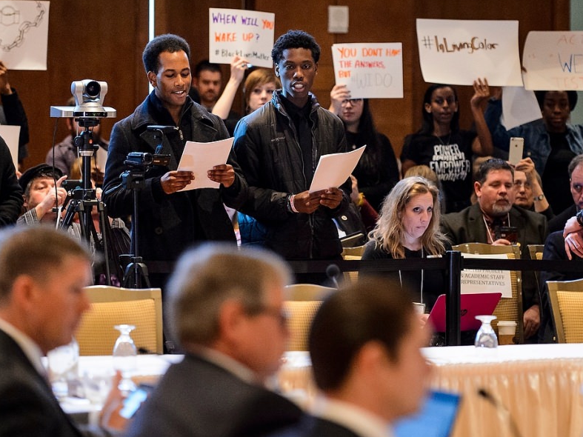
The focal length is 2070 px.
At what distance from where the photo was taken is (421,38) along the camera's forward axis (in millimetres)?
14303

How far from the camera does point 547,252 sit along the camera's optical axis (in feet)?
37.1

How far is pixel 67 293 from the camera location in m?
4.27

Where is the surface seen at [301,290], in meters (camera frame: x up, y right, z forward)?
(-0.29, 0.04, 8.24)

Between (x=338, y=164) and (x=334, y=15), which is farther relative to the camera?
(x=334, y=15)

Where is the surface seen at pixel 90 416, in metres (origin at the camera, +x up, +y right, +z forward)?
(-0.52, -0.53, 5.41)

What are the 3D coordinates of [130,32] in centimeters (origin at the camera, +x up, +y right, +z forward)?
(143, -124, 1593)

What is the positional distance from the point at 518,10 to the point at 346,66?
171 inches

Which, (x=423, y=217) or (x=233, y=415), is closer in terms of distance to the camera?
(x=233, y=415)

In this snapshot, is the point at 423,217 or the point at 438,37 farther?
the point at 438,37

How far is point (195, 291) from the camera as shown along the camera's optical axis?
3643 millimetres

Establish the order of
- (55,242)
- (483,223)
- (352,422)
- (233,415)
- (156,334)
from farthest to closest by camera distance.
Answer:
(483,223)
(156,334)
(55,242)
(233,415)
(352,422)

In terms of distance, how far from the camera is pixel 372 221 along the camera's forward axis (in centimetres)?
1308

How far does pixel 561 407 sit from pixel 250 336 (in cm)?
352

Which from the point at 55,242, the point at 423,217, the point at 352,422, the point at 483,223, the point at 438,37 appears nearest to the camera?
the point at 352,422

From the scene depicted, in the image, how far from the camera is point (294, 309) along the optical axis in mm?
8026

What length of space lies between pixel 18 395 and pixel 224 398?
2.14 feet

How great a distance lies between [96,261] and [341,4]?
24.1 ft

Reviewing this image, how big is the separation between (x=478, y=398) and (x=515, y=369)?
19cm

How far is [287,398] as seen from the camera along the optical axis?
3.69m

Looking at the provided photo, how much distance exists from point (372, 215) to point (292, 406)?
928 cm

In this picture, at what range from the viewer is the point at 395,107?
16346mm

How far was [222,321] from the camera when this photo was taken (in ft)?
11.9
